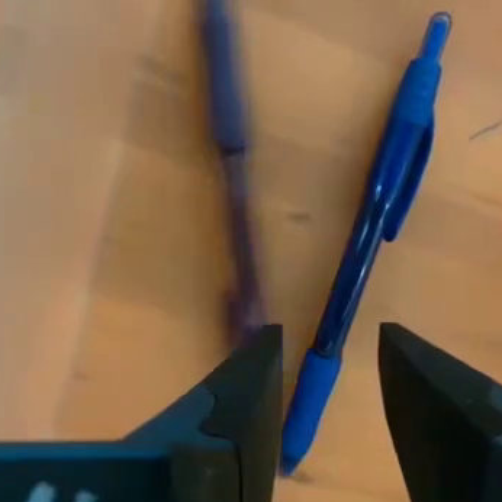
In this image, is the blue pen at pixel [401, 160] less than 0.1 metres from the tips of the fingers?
yes
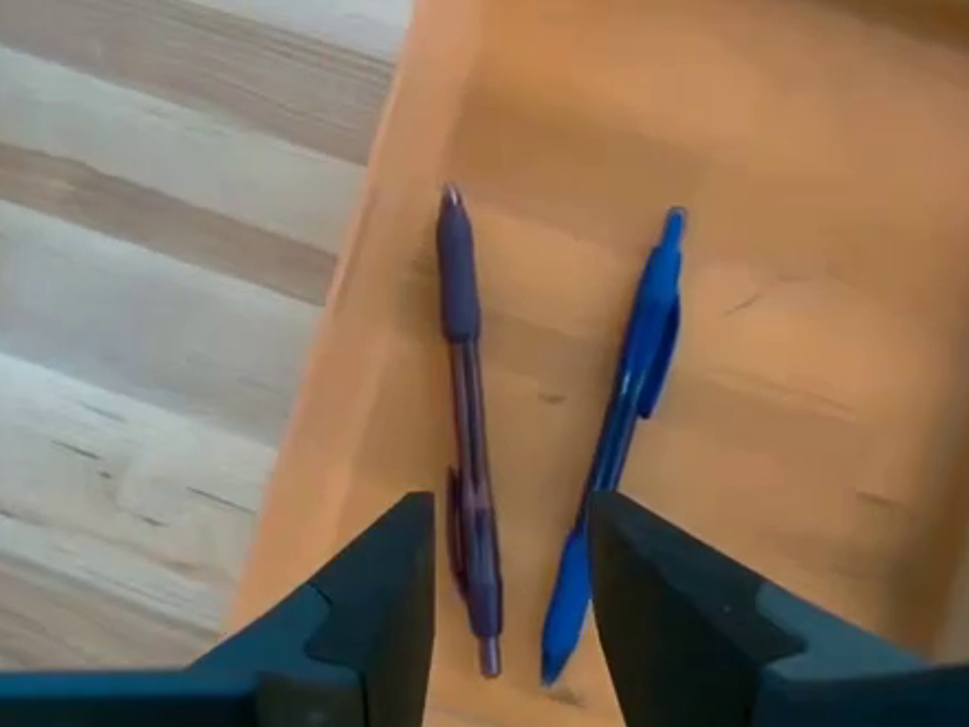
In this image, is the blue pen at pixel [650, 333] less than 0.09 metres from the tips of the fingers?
no
